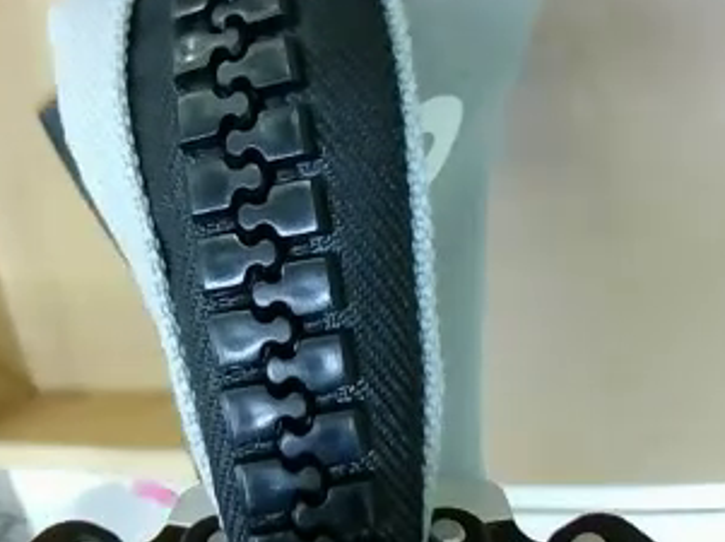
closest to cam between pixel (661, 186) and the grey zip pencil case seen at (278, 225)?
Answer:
The grey zip pencil case seen at (278, 225)
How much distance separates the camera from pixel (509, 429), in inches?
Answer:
~14.7 in
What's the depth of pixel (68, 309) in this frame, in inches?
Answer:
~18.0 in
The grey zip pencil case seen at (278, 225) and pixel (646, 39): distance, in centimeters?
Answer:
~24.9 cm
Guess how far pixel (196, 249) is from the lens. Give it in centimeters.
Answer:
~9.0 cm
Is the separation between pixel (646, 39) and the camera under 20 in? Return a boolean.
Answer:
True
